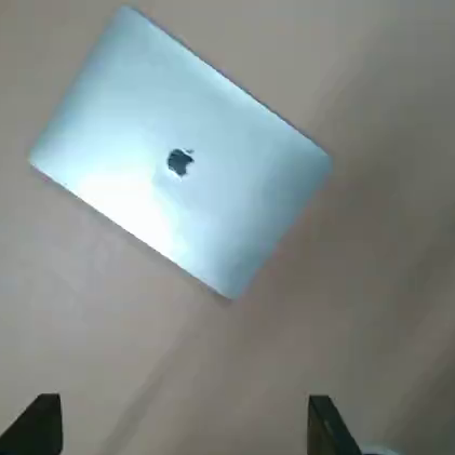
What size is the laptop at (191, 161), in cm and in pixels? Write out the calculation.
True size ≈ 30.0 cm
Endpoints: (74, 81), (287, 227)
Size in the image = √((287 - 74)² + (227 - 81)²) = 258 px
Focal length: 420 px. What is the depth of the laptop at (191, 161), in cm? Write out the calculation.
Distance = focal length × true size / size in the image = 420 × 30.0 / 258 = 48.8 cm
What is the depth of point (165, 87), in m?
0.478
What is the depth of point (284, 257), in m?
0.516
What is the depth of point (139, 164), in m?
0.492
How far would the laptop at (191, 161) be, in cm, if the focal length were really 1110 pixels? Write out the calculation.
Distance = focal length × true size / size in the image = 1110 × 30.0 / 258 = 129.1 cm
